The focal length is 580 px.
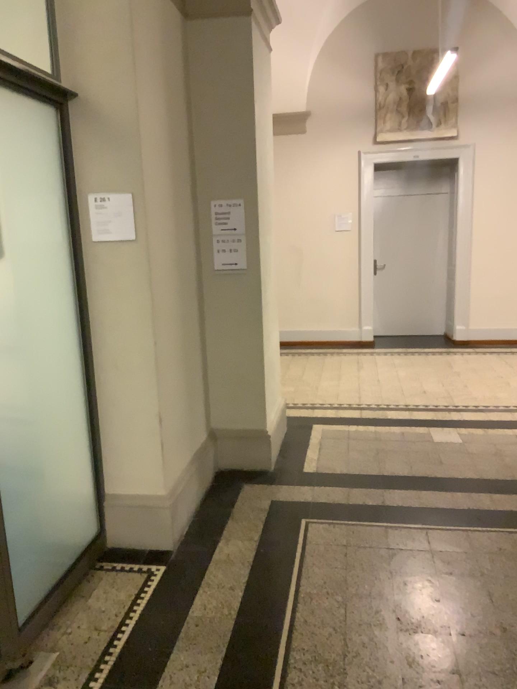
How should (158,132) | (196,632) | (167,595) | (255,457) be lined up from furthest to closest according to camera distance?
(255,457) > (158,132) > (167,595) > (196,632)

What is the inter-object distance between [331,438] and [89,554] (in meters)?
2.04

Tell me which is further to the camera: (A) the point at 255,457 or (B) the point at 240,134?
(A) the point at 255,457

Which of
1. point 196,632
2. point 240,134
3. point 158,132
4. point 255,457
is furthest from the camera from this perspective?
point 255,457

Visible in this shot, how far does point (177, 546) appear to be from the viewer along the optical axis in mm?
2891

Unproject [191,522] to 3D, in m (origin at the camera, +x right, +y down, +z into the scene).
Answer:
(-0.36, 1.00, 3.11)

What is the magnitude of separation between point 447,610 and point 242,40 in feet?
10.2

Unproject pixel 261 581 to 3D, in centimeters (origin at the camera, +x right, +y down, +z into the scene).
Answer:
(2, 109, 257)

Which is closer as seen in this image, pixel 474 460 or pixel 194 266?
pixel 194 266

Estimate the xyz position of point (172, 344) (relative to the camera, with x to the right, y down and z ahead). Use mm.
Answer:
(-443, 40, 3004)

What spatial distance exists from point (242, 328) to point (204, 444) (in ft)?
2.53

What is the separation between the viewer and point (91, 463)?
283 cm

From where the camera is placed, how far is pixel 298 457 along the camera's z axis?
3.93 meters

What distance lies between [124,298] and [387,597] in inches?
69.5

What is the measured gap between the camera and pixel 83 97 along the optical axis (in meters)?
2.57

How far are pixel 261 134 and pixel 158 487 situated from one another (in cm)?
225

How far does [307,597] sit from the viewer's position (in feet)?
8.04

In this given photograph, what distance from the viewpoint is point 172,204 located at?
3.12 m

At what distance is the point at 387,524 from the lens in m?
3.02

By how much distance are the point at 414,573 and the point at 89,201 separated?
2238mm

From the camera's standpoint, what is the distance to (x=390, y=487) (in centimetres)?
344

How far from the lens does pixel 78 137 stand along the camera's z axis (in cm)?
260
